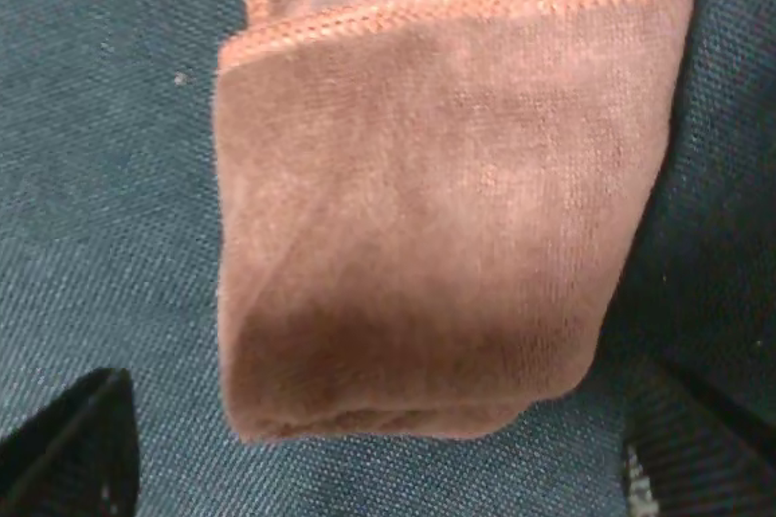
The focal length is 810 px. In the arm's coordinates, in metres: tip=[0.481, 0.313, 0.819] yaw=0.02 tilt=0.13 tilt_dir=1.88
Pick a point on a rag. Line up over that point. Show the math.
Rag: at (442, 191)
Going straight down, the gripper lands at: (378, 331)
Offset right in the picture ≈ 0.013 m
Offset up in the picture ≈ 0.026 m
Picture right, in the arm's axes = (cos(yaw), sin(yaw)) = (cos(0.02), sin(0.02)) = (1.000, 0.020)
Picture up, in the arm's axes = (-sin(yaw), cos(yaw)) = (-0.020, 1.000)
Move = offset right · picture right + offset up · picture up = 0.013 · (1.000, 0.020) + 0.026 · (-0.020, 1.000) = (0.012, 0.026) m
New position = tip + move = (0.481, 0.313) + (0.012, 0.026) = (0.493, 0.339) m
Length of the move = √(0.012² + 0.026²) = 0.029 m
Lined up to begin with (within 0.02 m)? 0.029 ≥ 0.02, so no
